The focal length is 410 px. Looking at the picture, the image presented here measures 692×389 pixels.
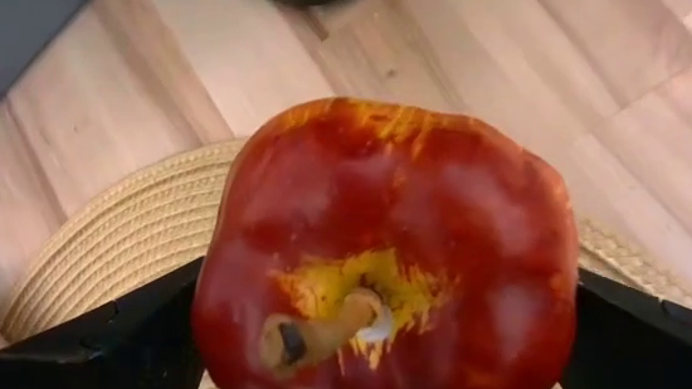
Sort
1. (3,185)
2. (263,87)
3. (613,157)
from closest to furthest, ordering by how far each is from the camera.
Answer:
(613,157)
(263,87)
(3,185)

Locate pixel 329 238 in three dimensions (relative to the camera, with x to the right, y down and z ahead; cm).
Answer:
(-0.3, 0.7, 6.3)

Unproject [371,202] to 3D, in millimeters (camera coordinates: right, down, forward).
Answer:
(4, 1, 63)

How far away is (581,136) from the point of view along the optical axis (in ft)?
0.40

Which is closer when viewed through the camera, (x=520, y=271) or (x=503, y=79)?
(x=520, y=271)

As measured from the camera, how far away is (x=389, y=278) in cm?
6.3

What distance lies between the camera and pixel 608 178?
0.12 m

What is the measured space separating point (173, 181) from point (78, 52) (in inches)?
3.13

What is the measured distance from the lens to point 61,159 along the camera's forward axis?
179mm

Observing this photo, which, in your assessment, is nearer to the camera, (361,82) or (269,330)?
(269,330)

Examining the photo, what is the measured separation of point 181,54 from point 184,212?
0.208ft

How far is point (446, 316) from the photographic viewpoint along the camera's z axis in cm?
6.2

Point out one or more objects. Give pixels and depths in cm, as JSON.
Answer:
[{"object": "red apple", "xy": [404, 242], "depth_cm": 6.3}]

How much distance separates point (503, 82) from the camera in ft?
0.42

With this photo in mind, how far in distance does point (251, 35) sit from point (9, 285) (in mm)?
163

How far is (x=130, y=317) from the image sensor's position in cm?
6.7

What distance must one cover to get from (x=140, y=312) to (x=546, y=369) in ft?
0.22

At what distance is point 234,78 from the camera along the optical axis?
0.508 feet
